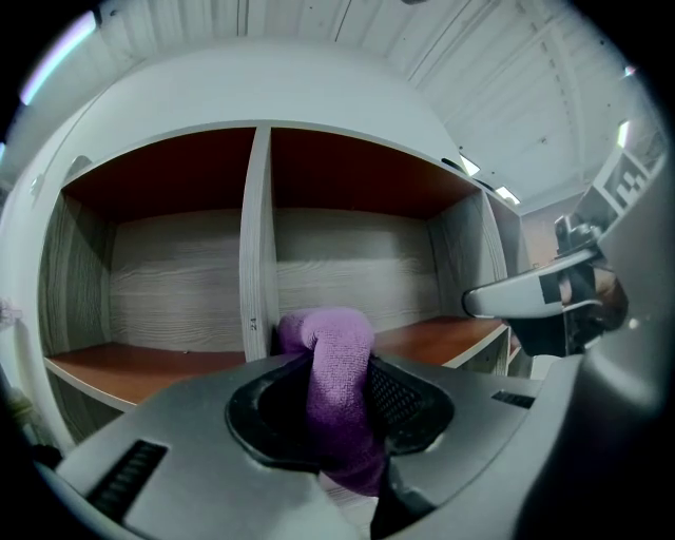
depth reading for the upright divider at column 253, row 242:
8 cm
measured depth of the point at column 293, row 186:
18 cm
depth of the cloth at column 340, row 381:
7 cm
